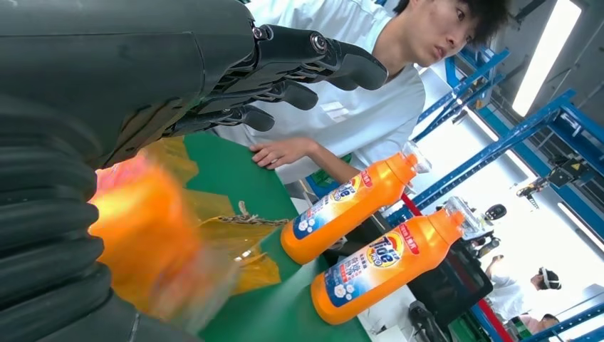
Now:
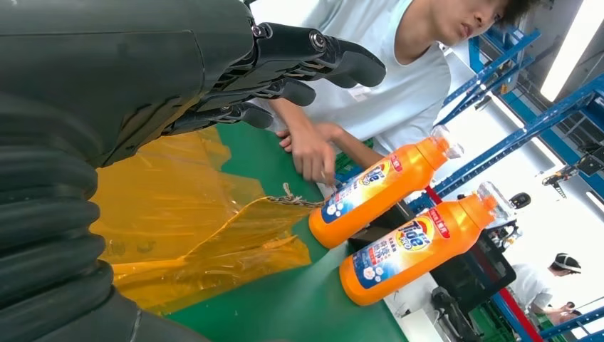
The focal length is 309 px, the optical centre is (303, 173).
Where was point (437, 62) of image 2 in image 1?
[412, 81]
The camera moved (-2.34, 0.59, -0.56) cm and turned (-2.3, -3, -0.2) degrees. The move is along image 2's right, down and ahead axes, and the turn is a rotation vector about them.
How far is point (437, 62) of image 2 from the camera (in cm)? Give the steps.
Match in image 1: (412, 81)
Lens distortion: small
Without the rotation = (412, 81) rotated by (2.3, 3, 0.2) degrees = (432, 66)
Parallax in x = 432 - 437 = -5 px, too small to triangulate
Estimated depth ~ 79.3 cm
